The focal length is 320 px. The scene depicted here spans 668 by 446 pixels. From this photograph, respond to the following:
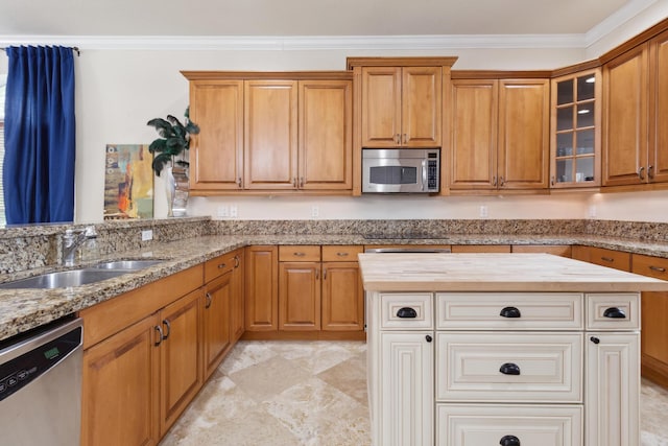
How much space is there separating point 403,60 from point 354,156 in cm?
99

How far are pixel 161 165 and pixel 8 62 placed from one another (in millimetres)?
2023

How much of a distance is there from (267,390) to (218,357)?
0.43 meters

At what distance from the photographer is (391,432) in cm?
123

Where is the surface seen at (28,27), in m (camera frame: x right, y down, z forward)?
(-3.05, -1.95, 3.18)

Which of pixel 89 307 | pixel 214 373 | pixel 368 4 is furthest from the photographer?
pixel 368 4

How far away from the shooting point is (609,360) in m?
1.22

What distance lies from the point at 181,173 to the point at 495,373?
308cm

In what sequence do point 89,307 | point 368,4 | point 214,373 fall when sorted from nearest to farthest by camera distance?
1. point 89,307
2. point 214,373
3. point 368,4

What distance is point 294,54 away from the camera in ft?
11.3

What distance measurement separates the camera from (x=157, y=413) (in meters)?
1.47

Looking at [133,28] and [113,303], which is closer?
[113,303]

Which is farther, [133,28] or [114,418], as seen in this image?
[133,28]

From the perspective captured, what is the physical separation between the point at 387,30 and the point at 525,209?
7.76 ft

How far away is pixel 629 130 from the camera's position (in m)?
2.60

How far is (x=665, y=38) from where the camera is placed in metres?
2.29

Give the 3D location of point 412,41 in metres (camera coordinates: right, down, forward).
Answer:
(0.84, -1.93, 3.38)

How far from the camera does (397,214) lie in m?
3.44

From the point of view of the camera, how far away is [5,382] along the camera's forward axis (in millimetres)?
767

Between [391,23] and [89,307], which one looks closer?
[89,307]

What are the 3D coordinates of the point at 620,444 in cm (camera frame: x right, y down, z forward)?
(110, 85, 122)

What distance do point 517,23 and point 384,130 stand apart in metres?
1.70

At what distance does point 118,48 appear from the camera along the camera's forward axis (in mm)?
3430
